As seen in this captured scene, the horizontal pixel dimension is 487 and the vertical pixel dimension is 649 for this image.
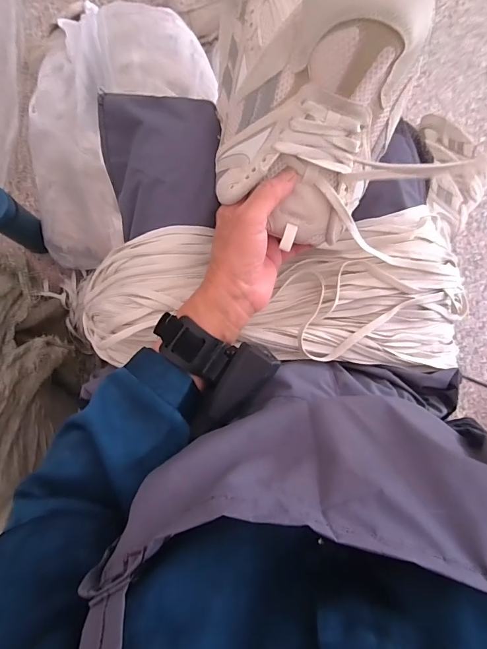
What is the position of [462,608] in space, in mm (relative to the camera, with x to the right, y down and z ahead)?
(104, 135, 174)

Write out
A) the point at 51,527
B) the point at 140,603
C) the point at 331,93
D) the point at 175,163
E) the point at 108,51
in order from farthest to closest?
1. the point at 108,51
2. the point at 175,163
3. the point at 331,93
4. the point at 51,527
5. the point at 140,603

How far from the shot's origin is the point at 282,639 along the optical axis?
165 mm

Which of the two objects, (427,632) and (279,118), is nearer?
(427,632)

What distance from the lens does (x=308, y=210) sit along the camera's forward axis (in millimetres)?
311

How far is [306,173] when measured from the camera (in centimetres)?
30.0

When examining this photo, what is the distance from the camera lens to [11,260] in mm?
632

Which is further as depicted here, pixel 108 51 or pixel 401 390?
pixel 108 51

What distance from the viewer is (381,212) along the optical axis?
375mm

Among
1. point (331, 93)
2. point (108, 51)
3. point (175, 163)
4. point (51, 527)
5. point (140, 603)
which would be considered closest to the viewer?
point (140, 603)

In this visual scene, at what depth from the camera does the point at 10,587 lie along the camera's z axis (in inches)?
7.95

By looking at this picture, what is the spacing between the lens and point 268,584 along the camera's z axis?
0.612ft

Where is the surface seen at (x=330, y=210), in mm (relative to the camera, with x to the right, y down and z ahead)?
(73, -96, 311)

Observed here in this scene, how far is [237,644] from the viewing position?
0.534 ft

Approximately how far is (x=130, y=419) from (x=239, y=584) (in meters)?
0.138

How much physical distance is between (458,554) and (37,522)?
0.249m

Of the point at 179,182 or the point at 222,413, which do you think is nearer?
the point at 222,413

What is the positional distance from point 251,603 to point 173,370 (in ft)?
0.523

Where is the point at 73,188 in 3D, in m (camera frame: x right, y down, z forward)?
(-0.284, -0.228, 0.615)

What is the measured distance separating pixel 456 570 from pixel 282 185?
10.35 inches

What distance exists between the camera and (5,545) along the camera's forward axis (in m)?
0.228

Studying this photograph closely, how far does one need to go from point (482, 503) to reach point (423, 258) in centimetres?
23.1

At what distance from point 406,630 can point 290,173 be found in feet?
0.968
